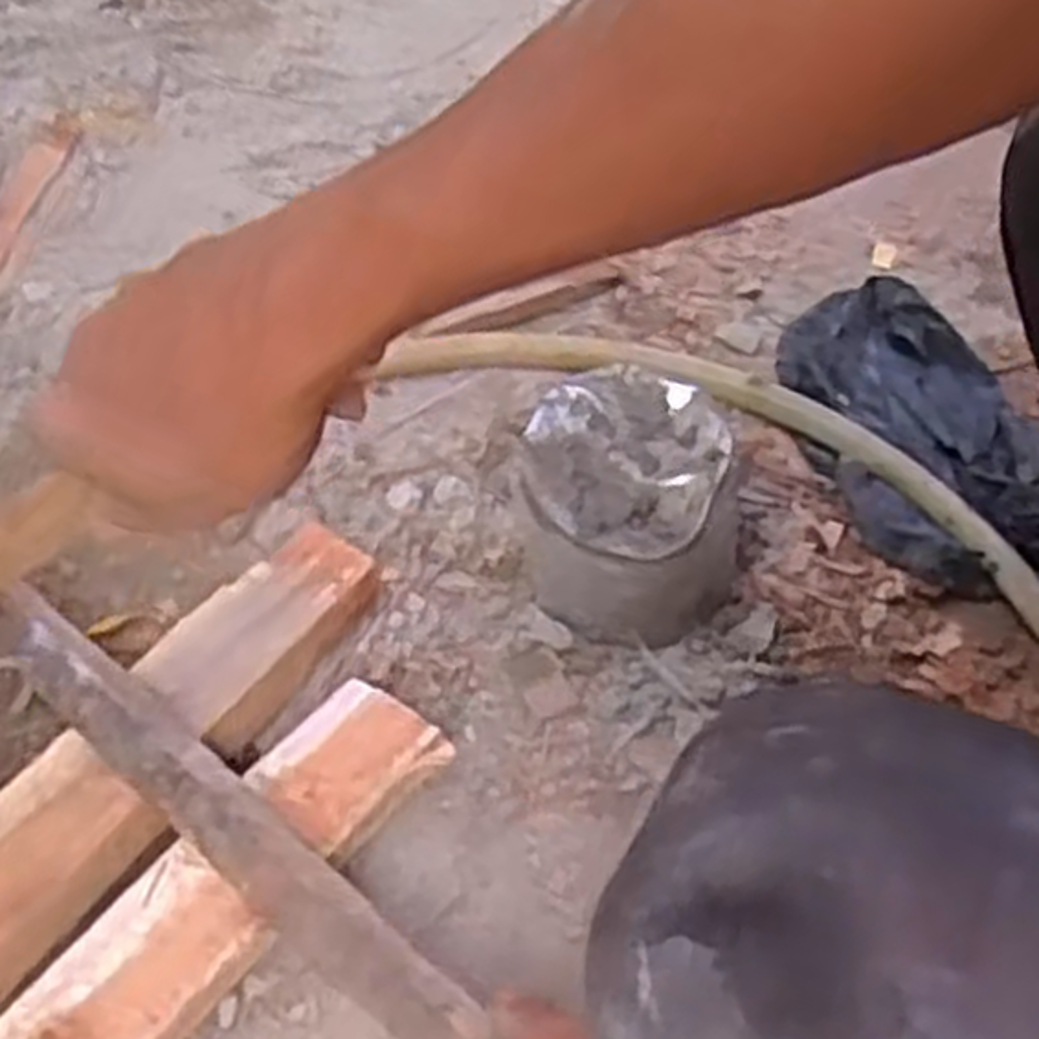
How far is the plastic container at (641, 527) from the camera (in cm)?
75.3
